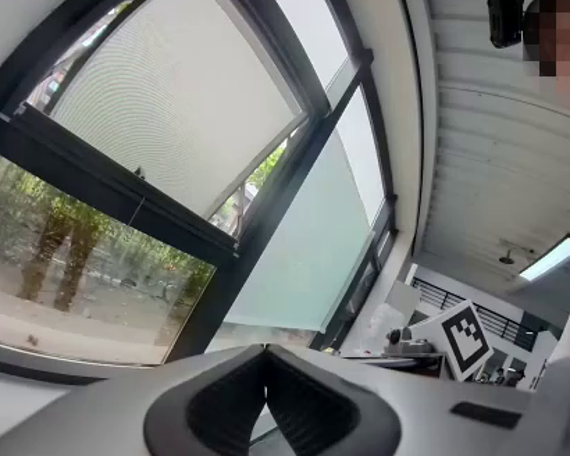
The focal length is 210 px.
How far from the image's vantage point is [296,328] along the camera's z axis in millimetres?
1758

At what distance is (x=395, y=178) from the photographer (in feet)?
7.310

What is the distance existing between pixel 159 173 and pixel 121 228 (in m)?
0.279

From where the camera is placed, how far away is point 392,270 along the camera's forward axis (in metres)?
2.965

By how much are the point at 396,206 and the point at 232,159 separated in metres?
2.464

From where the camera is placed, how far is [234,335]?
3.897ft

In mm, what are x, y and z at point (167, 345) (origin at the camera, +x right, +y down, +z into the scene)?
(-537, 542, 789)

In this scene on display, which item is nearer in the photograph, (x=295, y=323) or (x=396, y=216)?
(x=295, y=323)

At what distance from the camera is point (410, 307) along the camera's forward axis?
2.558 m

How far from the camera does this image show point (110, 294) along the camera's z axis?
62.3 cm

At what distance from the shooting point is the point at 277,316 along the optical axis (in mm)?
1387

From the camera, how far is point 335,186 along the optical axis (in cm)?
143.1

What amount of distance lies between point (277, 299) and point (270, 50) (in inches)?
52.66

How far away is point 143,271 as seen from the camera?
27.91 inches

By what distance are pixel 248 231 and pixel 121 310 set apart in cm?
62.7

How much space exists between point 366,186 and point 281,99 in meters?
1.333

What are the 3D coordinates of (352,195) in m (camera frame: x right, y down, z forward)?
(0.542, -0.265, 1.662)

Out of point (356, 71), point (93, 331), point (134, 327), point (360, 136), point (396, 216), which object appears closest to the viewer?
point (93, 331)

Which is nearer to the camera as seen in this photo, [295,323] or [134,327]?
[134,327]

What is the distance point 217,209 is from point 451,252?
3940 millimetres

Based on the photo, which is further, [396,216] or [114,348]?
[396,216]

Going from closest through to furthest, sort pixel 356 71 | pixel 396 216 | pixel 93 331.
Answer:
pixel 93 331
pixel 356 71
pixel 396 216

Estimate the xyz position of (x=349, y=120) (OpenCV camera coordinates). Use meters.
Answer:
(0.466, -0.767, 1.404)
